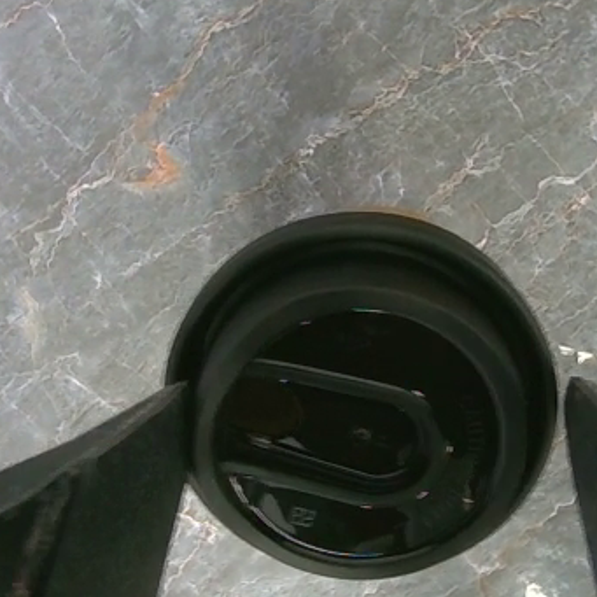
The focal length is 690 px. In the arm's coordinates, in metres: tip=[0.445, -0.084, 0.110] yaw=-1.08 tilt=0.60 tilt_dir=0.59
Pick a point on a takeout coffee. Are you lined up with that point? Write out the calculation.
Takeout coffee: at (359, 398)
Going straight down, the gripper lands at: (378, 397)
Error right in the image ≈ -0.003 m
Error up in the image ≈ 0.004 m
Image right, in the arm's axes = (cos(yaw), sin(yaw)) = (cos(-1.08), sin(-1.08)) = (0.471, -0.882)
Image up, in the arm's axes = (-sin(yaw), cos(yaw)) = (0.882, 0.471)
Move = error right · image right + error up · image up = -0.003 · (0.471, -0.882) + 0.004 · (0.882, 0.471) = (0.002, 0.005) m
New position = tip + move = (0.445, -0.084) + (0.002, 0.005) = (0.447, -0.079) m
Length of the move = √(0.002² + 0.005²) = 0.005 m
Lined up (within 0.02 m)? 0.005 < 0.02, so yes
